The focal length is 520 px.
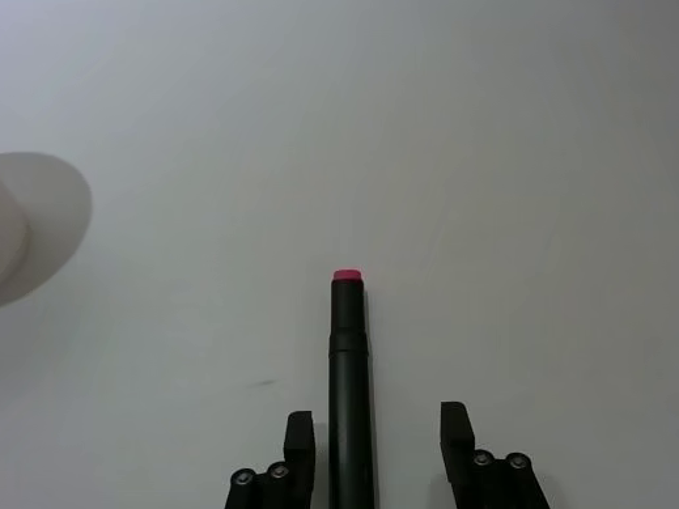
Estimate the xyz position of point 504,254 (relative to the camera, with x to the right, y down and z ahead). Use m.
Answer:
(0.073, 0.000, 0.224)

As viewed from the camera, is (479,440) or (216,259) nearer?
(479,440)

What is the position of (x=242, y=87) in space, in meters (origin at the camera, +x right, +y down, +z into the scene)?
(-0.050, -0.087, 0.275)

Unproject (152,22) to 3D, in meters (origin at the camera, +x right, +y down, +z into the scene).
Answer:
(-0.106, -0.131, 0.303)

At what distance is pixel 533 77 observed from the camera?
279 millimetres

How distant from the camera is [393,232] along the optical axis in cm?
23.0

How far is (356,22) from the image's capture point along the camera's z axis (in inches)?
11.80

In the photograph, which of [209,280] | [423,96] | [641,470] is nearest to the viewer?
[641,470]

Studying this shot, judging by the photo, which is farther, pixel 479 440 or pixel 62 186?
pixel 62 186

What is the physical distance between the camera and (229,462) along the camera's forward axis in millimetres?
180

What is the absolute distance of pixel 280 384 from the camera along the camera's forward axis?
196mm

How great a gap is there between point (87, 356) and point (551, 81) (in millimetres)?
264

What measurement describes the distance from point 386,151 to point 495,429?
13.8 cm

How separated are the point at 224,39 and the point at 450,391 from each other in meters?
0.225

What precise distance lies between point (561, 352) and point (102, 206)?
0.210 metres

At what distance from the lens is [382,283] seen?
0.217 m

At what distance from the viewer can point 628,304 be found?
0.211 metres

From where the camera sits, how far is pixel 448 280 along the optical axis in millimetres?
218

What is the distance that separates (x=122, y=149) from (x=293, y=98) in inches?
3.45

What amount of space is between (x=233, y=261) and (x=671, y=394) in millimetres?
184

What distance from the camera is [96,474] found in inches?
7.15

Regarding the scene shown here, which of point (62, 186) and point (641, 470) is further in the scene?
point (62, 186)

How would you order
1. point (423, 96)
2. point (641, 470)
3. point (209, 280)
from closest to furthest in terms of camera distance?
point (641, 470)
point (209, 280)
point (423, 96)
